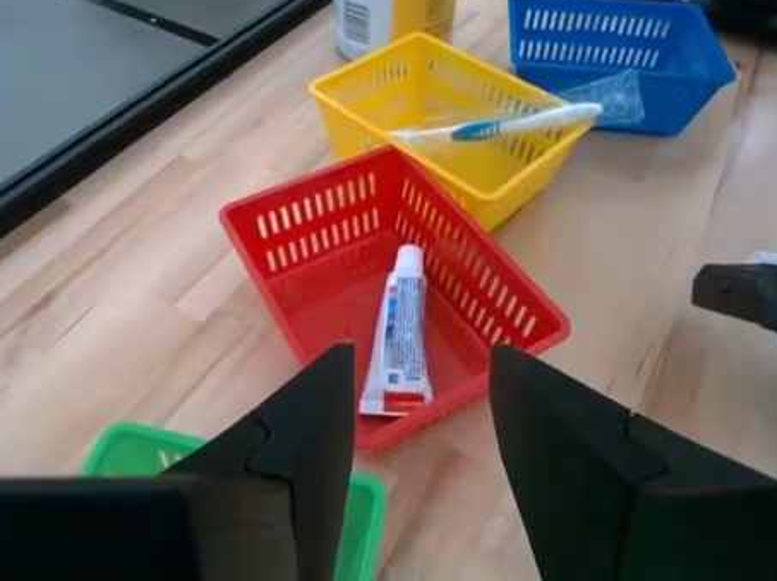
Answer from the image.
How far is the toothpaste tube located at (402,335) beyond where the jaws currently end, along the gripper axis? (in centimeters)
16.1 centimeters
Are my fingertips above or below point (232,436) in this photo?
above
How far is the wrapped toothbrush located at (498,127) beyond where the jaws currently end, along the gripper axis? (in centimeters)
26.7 centimeters
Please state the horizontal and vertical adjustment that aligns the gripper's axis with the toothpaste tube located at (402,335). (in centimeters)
right: 0.3 centimeters, down: 6.9 centimeters
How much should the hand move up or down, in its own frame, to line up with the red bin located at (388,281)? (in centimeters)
down: 5.1 centimeters
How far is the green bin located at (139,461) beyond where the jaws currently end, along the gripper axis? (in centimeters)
8.0 centimeters
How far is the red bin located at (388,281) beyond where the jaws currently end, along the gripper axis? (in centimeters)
18.8 centimeters
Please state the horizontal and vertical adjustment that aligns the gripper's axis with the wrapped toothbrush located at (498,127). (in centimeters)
right: 6.7 centimeters, up: 2.5 centimeters
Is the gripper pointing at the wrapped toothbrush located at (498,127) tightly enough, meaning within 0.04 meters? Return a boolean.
false
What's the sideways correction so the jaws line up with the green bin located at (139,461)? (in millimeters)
left: 101 millimeters
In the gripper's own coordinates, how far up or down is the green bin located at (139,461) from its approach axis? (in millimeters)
down: 85 millimeters
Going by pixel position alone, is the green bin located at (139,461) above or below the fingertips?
below
